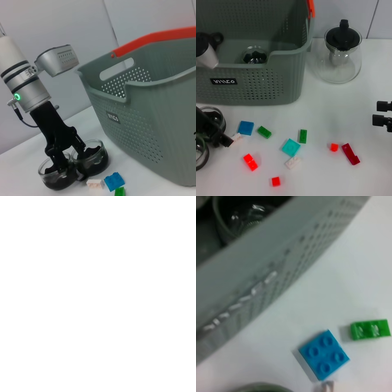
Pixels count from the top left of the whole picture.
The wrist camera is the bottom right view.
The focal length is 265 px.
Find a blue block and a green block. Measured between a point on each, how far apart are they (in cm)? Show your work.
Blue block: at (323, 354), depth ≈ 23.0 cm
Green block: at (370, 329), depth ≈ 24.0 cm
Offset across the image ≈ 4.9 cm
Depth offset = 24.0 - 23.0 = 1.0 cm
Total distance = sqrt(offset across the image^2 + depth offset^2) = sqrt(4.9^2 + 1.0^2) = 5.0 cm
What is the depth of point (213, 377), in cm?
22.3
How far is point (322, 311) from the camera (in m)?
0.252
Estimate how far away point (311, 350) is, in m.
0.231
